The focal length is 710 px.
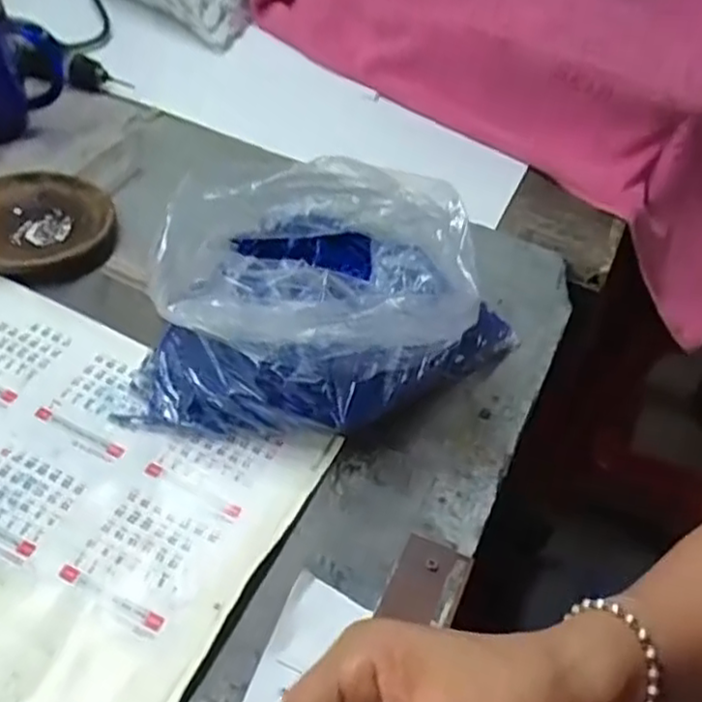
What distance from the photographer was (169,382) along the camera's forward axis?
1.417 ft

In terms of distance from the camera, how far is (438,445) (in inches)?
17.05

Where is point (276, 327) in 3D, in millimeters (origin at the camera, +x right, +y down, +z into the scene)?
(-42, -13, 391)

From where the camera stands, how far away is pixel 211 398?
1.354 feet

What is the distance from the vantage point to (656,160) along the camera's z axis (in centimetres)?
65.0

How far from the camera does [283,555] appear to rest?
38.2 cm

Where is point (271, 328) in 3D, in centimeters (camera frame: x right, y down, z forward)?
(-4.4, -1.3, 39.2)

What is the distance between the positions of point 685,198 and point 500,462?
37.6 centimetres

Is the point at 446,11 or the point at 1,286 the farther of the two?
the point at 446,11

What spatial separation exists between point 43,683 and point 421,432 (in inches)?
9.52

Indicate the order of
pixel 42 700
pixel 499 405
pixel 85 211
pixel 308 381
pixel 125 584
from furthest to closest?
pixel 85 211
pixel 499 405
pixel 308 381
pixel 125 584
pixel 42 700

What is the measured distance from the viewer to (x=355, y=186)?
48.3cm

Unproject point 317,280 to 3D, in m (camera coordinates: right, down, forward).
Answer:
(-0.019, -0.039, 0.395)

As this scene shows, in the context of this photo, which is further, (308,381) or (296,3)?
(296,3)

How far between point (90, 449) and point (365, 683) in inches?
9.55

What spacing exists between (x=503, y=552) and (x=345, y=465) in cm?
70.7

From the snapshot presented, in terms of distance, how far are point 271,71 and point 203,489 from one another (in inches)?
23.09

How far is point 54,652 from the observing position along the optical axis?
33.6cm

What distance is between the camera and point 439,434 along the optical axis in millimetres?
440

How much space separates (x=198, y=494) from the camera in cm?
40.1

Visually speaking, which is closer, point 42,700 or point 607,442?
point 42,700

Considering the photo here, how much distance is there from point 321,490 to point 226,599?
0.265 feet

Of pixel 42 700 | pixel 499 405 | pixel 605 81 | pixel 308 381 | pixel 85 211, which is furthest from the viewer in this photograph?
pixel 605 81
